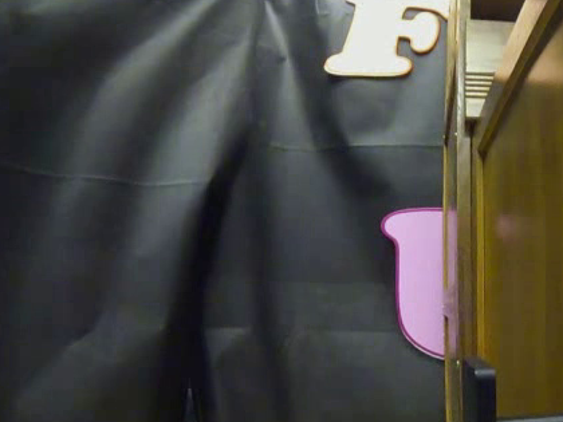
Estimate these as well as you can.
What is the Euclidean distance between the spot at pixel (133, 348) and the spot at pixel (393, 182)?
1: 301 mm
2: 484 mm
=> 2
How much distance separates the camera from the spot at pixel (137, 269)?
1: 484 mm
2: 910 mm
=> 1
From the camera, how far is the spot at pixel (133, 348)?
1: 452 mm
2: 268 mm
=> 1
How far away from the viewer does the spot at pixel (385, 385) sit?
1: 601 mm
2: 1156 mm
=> 1
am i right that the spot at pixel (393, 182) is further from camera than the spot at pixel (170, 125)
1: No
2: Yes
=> 2
